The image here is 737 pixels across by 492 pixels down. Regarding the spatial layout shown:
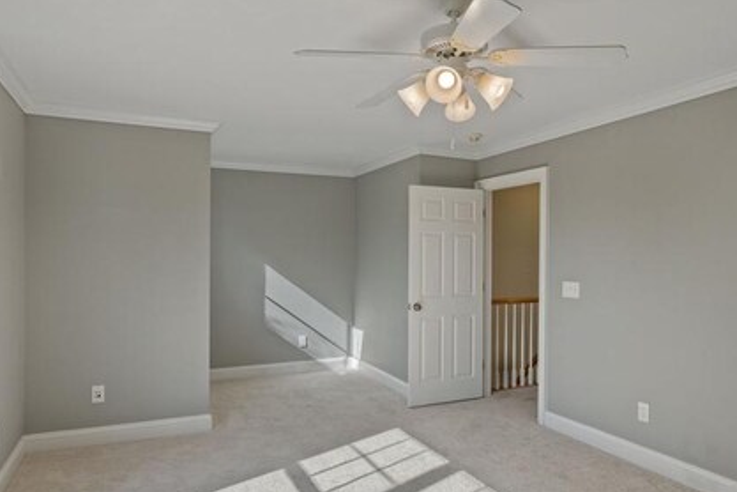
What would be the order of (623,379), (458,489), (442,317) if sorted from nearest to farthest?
(458,489) → (623,379) → (442,317)

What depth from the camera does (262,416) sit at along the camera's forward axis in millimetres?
4506

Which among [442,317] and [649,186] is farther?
[442,317]

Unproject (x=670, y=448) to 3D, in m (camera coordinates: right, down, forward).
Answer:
(1.89, 1.27, 3.18)

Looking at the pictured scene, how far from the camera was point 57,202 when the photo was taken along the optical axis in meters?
3.86

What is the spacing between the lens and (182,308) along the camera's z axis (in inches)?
164

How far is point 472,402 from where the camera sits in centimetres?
492

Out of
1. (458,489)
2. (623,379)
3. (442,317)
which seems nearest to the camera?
(458,489)

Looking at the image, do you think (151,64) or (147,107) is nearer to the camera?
(151,64)

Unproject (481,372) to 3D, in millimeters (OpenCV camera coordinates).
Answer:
(1116, 1248, 5112)

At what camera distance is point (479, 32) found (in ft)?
6.37

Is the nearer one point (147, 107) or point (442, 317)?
point (147, 107)

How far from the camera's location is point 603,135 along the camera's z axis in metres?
3.79

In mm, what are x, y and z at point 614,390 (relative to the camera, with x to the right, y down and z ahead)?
(1728, 1015, 3612)

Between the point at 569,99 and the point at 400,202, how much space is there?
2.17 metres

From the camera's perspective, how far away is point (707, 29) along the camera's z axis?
8.03ft

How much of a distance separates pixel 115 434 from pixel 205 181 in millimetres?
2008

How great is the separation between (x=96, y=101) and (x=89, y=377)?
1.94 m

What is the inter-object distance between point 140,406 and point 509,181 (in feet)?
11.7

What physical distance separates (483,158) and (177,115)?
2754 mm

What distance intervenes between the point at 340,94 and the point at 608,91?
5.52 feet

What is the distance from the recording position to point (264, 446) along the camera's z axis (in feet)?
12.4

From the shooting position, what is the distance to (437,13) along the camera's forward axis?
2344 mm
